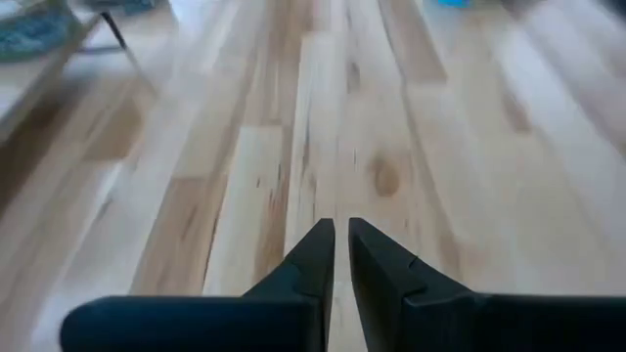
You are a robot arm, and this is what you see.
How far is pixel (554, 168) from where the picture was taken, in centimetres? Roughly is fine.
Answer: 21 centimetres.
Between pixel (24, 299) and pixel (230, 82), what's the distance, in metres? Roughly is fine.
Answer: 0.22 metres.
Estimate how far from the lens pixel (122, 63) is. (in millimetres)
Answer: 338 millimetres.
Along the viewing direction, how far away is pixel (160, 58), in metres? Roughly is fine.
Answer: 0.34 metres.
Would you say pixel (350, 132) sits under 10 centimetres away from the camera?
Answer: Nope.
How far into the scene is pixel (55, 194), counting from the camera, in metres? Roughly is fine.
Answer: 0.23 metres.
